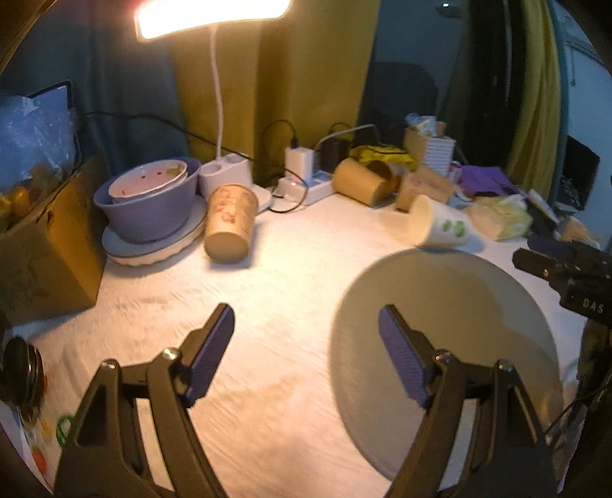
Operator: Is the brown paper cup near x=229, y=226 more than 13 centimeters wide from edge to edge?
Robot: no
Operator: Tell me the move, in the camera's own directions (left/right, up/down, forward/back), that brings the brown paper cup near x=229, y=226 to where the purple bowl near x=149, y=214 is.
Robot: 10.2 centimeters left, 1.7 centimeters up, 0.9 centimeters back
